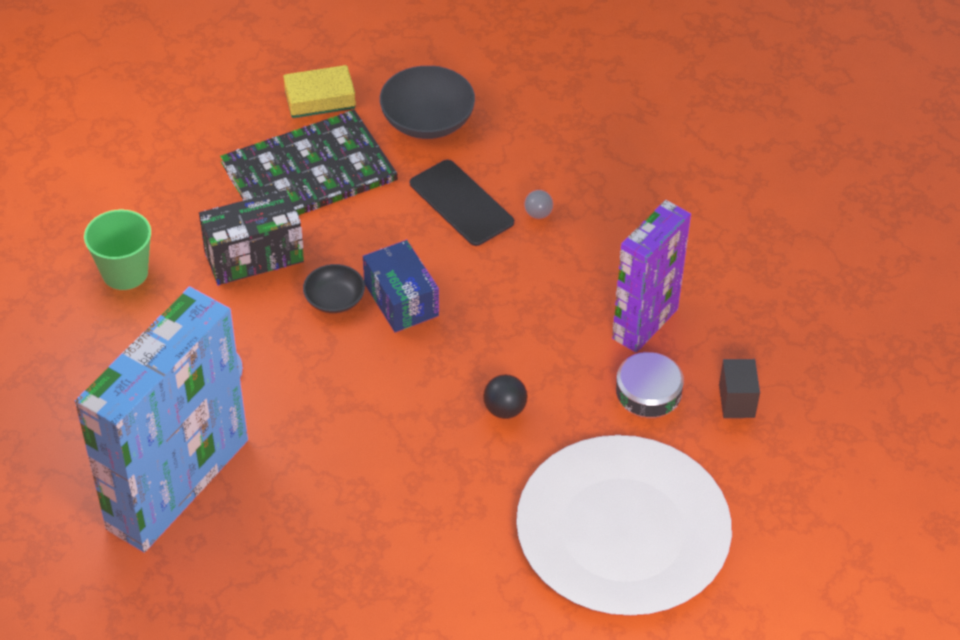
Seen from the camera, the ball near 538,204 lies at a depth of 2.7 m.
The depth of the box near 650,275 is 2.5 m.
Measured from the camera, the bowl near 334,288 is 2.6 m away.
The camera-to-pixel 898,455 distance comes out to 2.5 m.
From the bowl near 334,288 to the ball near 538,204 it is 0.3 m.
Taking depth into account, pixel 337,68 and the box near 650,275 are 0.7 m apart.
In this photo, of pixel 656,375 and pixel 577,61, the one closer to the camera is pixel 656,375.
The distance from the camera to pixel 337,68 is 2.9 m.
